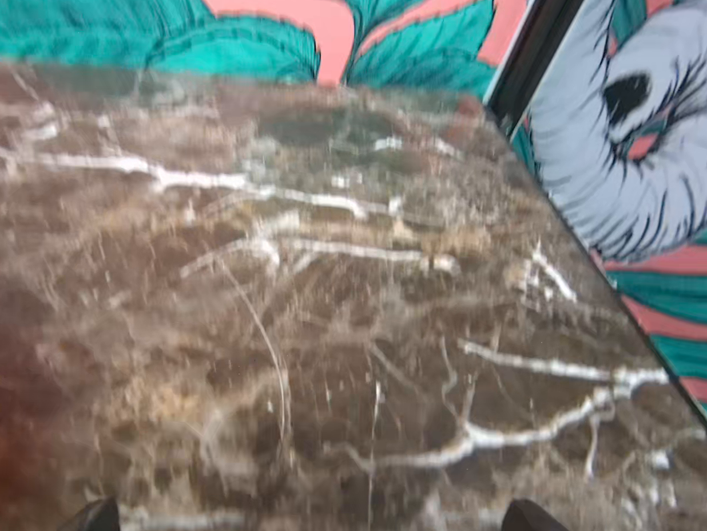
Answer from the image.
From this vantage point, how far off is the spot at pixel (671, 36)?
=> Roughly 0.302 m from the viewpoint.
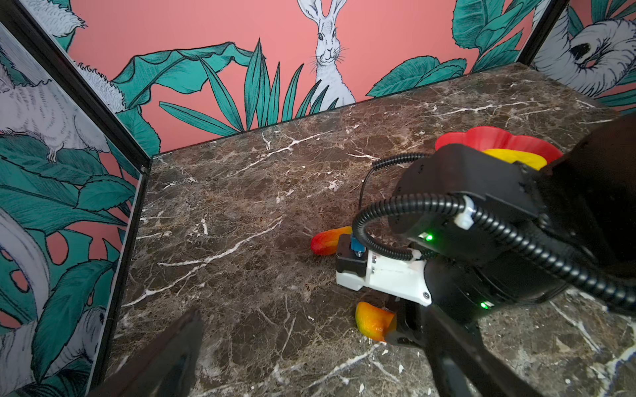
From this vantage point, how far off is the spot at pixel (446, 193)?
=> Roughly 0.123 m from the viewpoint.
